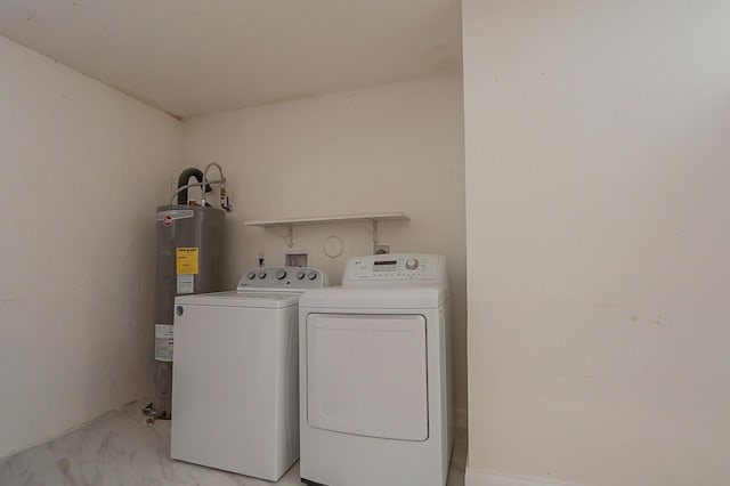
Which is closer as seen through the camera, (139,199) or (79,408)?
(79,408)

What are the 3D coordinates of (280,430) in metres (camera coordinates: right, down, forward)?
(-0.38, 0.83, 1.52)

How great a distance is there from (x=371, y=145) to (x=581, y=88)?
1252 mm

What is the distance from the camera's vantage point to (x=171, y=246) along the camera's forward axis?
7.03 feet

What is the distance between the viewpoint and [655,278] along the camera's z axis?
1.23m

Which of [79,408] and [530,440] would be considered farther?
[79,408]

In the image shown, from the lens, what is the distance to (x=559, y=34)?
53.4 inches

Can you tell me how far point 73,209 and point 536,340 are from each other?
2.56 m

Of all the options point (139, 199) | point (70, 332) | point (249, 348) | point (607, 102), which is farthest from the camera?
point (139, 199)

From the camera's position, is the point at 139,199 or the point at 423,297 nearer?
the point at 423,297

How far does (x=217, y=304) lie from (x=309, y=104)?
157cm

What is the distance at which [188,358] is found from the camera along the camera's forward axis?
165 cm

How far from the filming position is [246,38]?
1.80 m

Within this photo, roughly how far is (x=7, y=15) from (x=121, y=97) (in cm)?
73

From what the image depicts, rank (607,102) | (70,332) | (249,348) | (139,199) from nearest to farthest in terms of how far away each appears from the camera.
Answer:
(607,102), (249,348), (70,332), (139,199)

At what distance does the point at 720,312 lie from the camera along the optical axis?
117 cm

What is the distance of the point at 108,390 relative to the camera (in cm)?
219

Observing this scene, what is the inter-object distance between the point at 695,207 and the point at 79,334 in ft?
10.0

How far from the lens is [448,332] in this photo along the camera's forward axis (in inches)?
66.0

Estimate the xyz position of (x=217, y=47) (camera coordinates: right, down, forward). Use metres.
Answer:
(-0.81, -1.07, 1.88)

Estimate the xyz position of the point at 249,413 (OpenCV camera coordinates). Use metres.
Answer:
(-0.52, 0.76, 1.53)

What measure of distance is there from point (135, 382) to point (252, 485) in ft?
4.58

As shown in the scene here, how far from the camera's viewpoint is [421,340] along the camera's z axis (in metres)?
1.32
